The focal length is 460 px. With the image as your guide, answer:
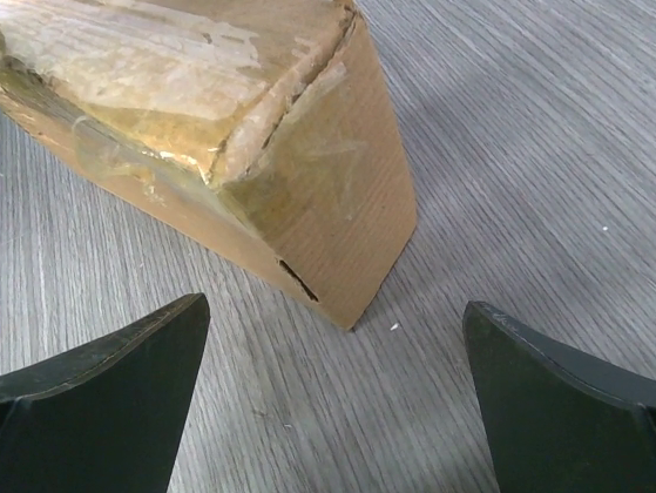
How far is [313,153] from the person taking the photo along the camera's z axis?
10.0 cm

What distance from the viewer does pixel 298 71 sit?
9.2cm

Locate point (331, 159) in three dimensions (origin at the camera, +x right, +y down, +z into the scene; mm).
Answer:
(1, -20, 106)

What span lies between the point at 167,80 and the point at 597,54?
6.72 inches

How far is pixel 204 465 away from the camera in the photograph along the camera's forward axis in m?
0.158

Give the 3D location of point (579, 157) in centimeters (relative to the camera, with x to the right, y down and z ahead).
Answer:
(9.2, -3.2, 16.5)

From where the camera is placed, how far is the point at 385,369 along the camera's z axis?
15.3 centimetres

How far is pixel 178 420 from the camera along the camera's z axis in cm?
12.9

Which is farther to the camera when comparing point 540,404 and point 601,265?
point 601,265

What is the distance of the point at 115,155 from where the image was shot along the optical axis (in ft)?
0.390

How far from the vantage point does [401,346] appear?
0.508 feet

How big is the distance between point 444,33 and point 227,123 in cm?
16.6

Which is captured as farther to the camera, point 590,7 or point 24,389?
point 590,7

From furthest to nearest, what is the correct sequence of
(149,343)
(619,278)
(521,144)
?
(521,144) > (619,278) > (149,343)

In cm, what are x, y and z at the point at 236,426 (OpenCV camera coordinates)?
(-3.2, 6.4, 16.1)

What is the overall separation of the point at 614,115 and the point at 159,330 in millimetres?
173

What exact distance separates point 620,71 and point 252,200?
165mm

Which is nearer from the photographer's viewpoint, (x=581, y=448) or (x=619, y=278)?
(x=581, y=448)

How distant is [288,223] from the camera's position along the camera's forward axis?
10.3cm

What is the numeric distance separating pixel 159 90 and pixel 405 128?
121mm

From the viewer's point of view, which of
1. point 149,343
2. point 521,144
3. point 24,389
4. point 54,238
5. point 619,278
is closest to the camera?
point 24,389

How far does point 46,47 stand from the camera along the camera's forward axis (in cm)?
11.9

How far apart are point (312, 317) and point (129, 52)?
0.337 ft
